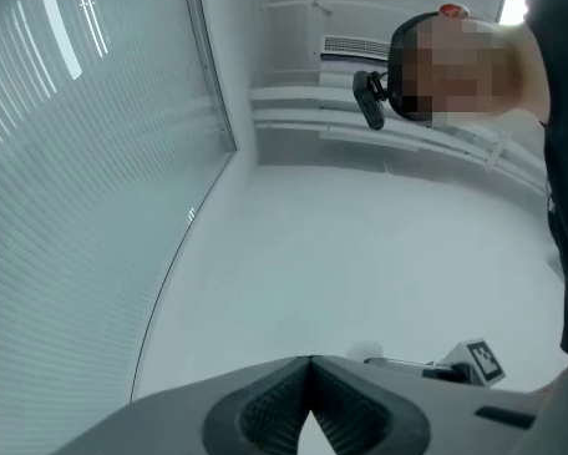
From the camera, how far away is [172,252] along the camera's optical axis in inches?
30.02

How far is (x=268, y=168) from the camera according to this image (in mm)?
1593

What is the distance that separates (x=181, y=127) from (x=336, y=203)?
0.993 meters

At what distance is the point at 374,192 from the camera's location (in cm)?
130.4

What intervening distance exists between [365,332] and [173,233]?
3.199 ft

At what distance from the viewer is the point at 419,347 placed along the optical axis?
0.636 metres

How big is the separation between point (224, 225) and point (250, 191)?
379 mm

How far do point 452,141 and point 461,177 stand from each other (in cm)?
53.6

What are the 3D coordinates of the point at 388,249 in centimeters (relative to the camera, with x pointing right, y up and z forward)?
(60.4, -11.8, 98.9)

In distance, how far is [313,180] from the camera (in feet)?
4.735

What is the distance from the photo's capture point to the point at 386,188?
1.325 metres

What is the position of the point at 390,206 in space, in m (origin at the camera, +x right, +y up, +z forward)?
(0.739, 0.169, 1.205)

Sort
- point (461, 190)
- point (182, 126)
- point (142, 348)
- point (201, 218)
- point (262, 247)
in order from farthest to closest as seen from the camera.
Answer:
point (461, 190) > point (262, 247) > point (201, 218) > point (182, 126) > point (142, 348)

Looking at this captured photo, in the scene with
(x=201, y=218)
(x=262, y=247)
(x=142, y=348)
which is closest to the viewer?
(x=142, y=348)

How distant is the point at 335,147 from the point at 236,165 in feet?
3.283

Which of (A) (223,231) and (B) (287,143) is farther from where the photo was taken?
(B) (287,143)

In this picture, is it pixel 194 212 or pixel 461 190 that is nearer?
pixel 194 212

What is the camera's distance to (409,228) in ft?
3.518

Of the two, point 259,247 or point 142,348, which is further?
point 259,247

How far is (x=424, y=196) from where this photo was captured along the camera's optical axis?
1.254 meters

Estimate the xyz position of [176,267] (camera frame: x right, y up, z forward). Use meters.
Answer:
(-0.470, -0.159, 0.755)

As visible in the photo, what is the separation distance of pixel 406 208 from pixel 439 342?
89.8 cm

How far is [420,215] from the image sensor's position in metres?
1.138
